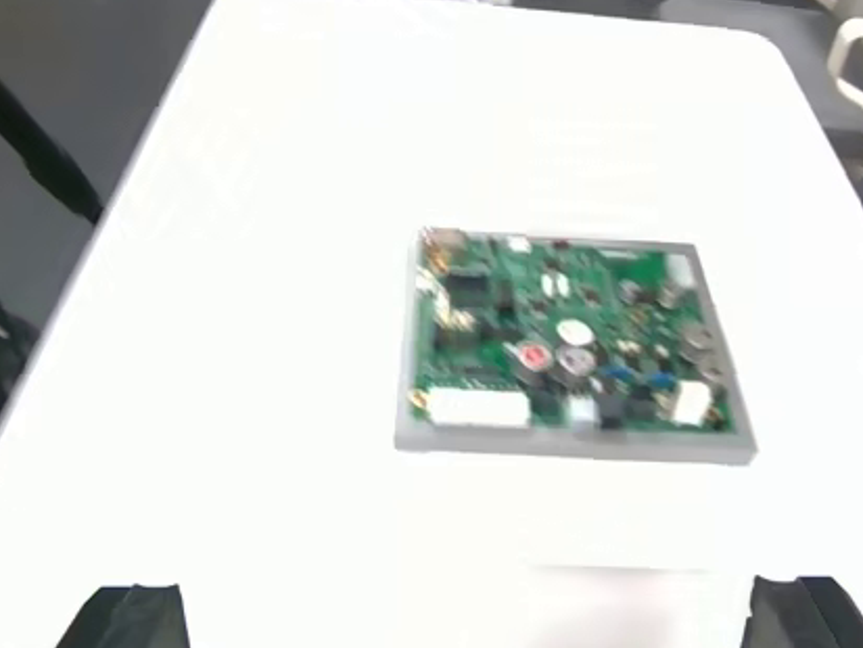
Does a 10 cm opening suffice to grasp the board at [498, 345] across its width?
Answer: nope
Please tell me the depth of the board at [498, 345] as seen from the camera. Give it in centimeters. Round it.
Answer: 47 cm
